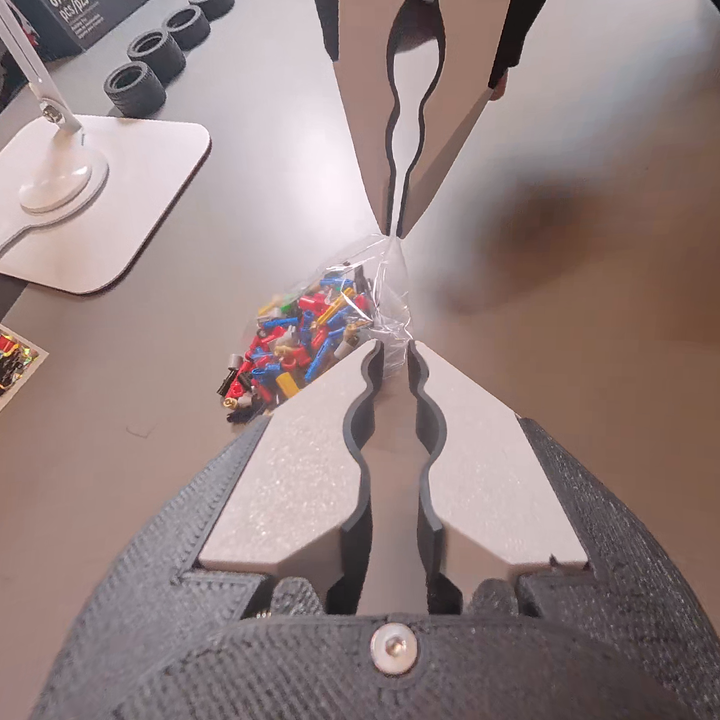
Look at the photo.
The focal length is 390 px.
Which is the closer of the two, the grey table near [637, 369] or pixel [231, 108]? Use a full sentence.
Depth-wise, of the grey table near [637, 369] and pixel [231, 108], the nearer is the grey table near [637, 369].
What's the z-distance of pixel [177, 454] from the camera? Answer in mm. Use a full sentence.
From the viewpoint of this photo, pixel [177, 454] is 218 millimeters away.
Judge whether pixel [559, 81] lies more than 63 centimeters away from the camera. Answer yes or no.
no
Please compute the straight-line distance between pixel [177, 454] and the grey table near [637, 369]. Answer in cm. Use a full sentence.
Going straight from pixel [177, 454] to the grey table near [637, 369] covers 24 centimeters.
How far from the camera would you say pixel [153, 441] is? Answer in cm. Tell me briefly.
In camera coordinates, pixel [153, 441] has a depth of 23 centimeters.
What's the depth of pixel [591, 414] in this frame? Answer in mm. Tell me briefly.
In camera coordinates, pixel [591, 414] has a depth of 167 millimeters.
